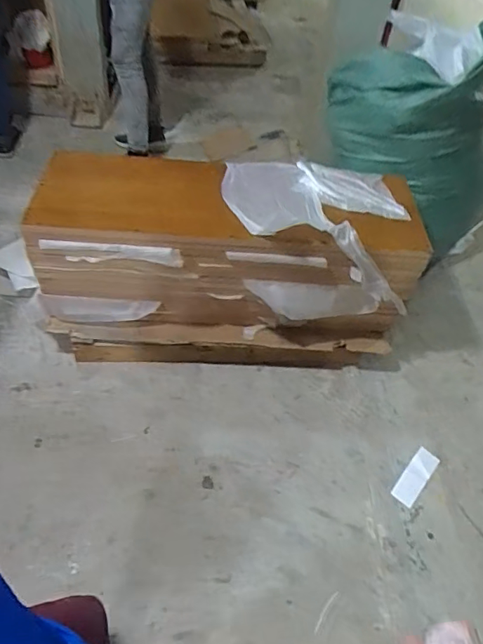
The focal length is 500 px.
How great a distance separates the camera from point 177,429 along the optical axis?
1.56 metres

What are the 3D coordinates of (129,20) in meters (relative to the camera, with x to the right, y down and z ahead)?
(-0.395, -1.062, 1.764)

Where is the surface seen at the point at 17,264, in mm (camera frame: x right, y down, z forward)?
(-796, -206, 1783)

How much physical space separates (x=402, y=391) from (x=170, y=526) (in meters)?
0.91

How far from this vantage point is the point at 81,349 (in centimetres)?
162.9

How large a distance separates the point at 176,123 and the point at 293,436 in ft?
5.79

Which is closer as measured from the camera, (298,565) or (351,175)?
(298,565)

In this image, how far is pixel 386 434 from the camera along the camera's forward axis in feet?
5.38

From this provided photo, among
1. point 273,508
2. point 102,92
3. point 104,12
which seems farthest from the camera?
point 102,92

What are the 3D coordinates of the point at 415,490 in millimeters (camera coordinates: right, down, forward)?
(530, 515, 1528)

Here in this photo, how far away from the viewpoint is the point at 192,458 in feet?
4.93

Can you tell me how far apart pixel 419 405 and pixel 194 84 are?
6.593ft

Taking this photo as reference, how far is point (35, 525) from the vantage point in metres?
1.30

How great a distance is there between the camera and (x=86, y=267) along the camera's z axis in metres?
1.45

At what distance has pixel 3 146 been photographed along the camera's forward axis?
211.6cm

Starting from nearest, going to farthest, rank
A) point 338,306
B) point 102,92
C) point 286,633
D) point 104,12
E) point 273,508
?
point 286,633, point 273,508, point 338,306, point 104,12, point 102,92

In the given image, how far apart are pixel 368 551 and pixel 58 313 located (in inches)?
45.73

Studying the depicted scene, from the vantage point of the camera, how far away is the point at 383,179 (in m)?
1.64

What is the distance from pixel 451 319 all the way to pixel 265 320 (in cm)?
90.3

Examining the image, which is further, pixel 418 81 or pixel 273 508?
pixel 418 81

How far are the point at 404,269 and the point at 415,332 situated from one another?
63.4cm

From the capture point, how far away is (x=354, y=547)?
1.39m

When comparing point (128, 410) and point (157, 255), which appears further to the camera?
point (128, 410)
